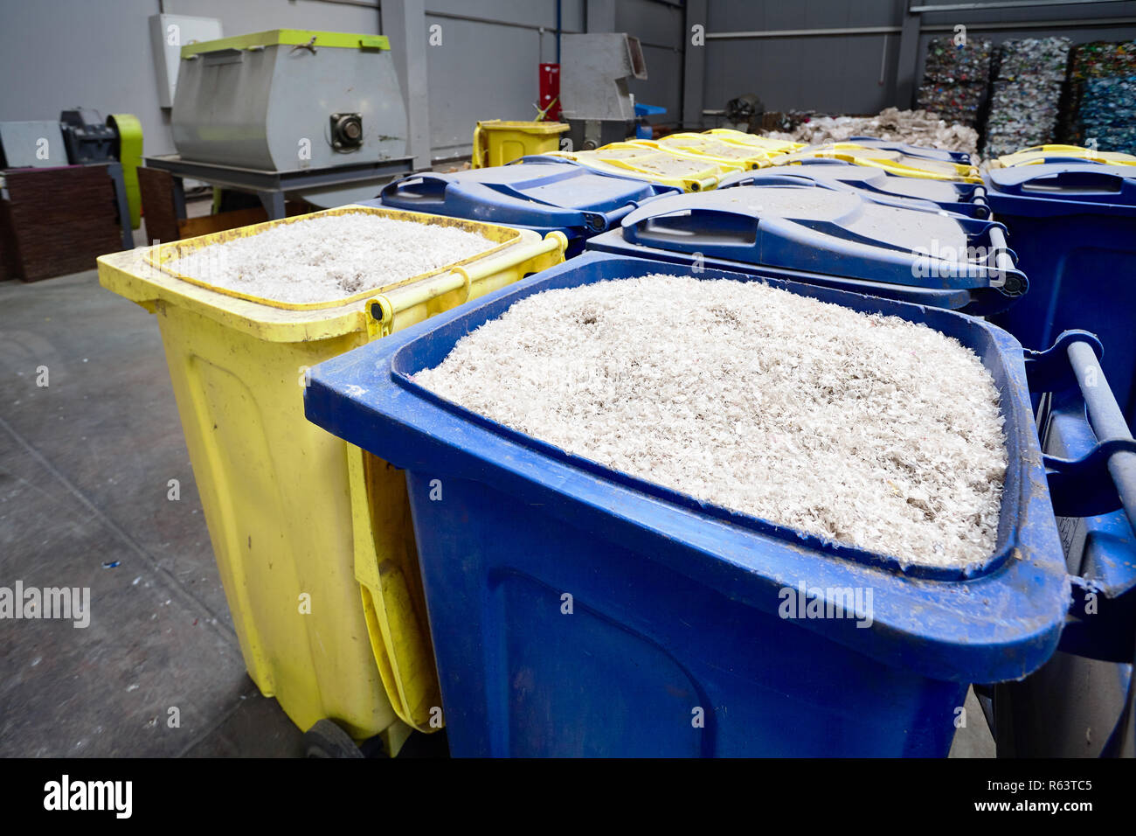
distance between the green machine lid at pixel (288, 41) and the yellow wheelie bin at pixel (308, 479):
3455 mm.
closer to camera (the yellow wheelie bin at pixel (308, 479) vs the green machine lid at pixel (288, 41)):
The yellow wheelie bin.
